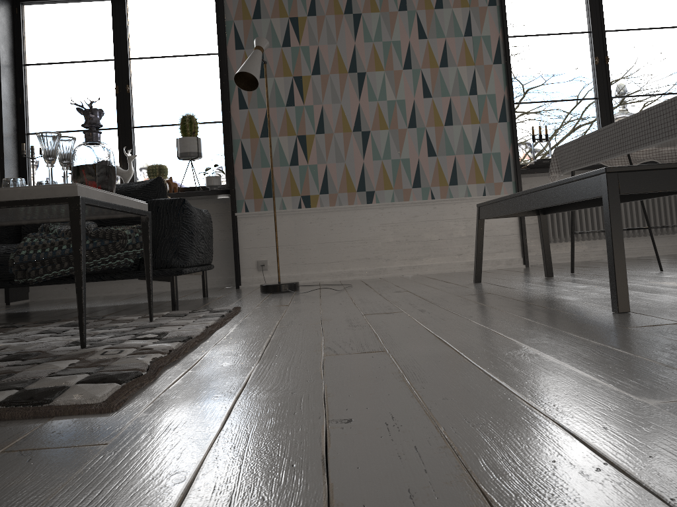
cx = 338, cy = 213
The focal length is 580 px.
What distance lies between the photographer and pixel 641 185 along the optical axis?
73.5 inches

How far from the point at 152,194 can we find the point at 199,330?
192 centimetres

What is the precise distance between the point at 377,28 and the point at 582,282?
279 cm

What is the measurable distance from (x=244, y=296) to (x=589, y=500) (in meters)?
3.21

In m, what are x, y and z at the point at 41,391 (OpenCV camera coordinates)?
(-0.57, 0.34, 1.13)

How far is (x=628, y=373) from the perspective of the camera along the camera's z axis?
104 cm

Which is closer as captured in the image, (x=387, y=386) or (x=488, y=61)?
(x=387, y=386)

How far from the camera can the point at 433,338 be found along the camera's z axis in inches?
62.6

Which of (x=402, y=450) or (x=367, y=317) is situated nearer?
(x=402, y=450)

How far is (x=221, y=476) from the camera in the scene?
2.27 ft

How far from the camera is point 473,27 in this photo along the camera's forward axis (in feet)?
15.9

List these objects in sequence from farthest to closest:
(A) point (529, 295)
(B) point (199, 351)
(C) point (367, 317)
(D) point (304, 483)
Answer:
(A) point (529, 295) → (C) point (367, 317) → (B) point (199, 351) → (D) point (304, 483)

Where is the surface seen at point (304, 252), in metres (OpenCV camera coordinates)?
(-0.27, 0.31, 4.68)

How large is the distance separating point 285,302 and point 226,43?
8.47ft

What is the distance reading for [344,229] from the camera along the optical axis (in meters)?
4.70

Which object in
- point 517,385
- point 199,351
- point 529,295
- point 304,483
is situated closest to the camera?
point 304,483

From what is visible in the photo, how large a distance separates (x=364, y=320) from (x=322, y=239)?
265 cm

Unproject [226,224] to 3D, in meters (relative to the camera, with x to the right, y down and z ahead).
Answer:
(-0.95, 0.10, 4.96)

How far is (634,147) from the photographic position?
273 cm

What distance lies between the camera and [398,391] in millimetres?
1031

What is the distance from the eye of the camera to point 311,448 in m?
0.77

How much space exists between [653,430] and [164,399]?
808 mm

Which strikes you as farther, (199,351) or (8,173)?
(8,173)
